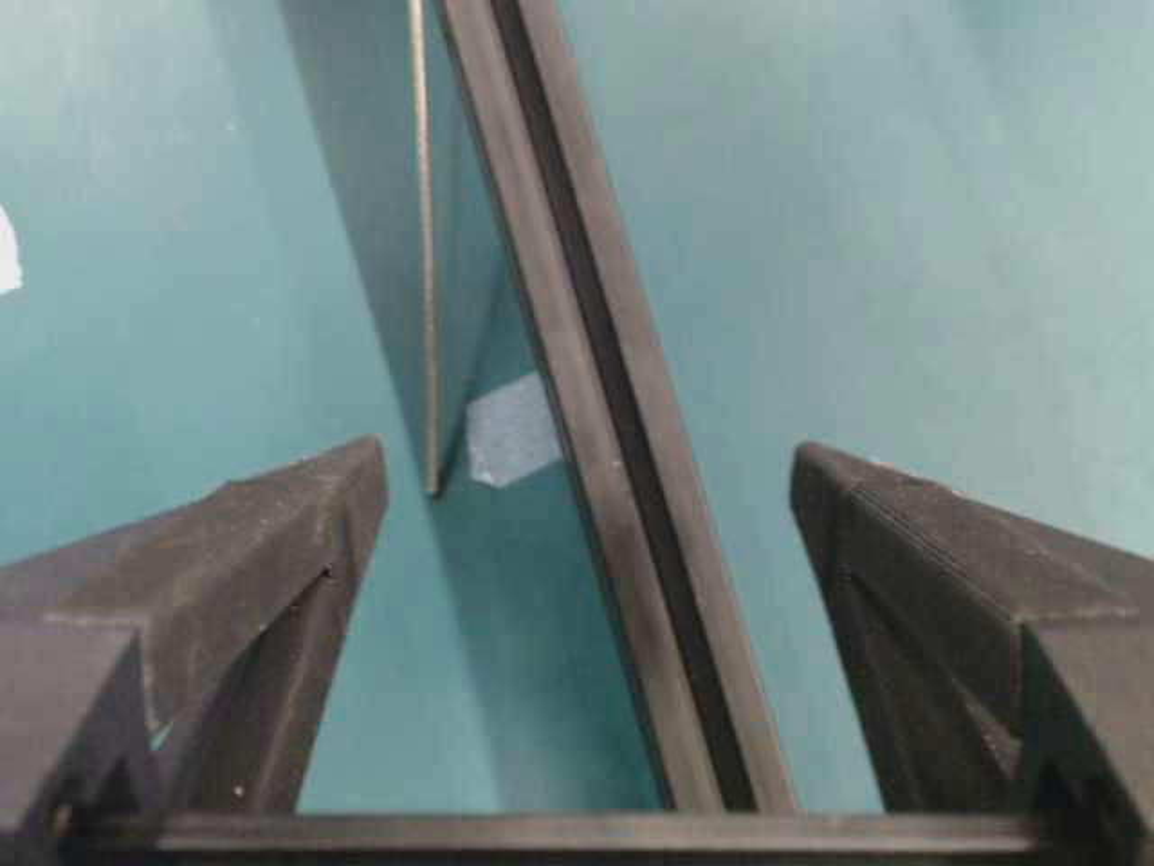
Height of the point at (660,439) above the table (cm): 3.6
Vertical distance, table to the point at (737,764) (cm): 3.1
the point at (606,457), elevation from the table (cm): 3.4
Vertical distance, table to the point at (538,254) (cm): 3.4
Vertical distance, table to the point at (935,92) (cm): 0.0
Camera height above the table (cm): 22.5
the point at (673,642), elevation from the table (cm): 3.5
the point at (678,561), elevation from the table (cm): 3.4
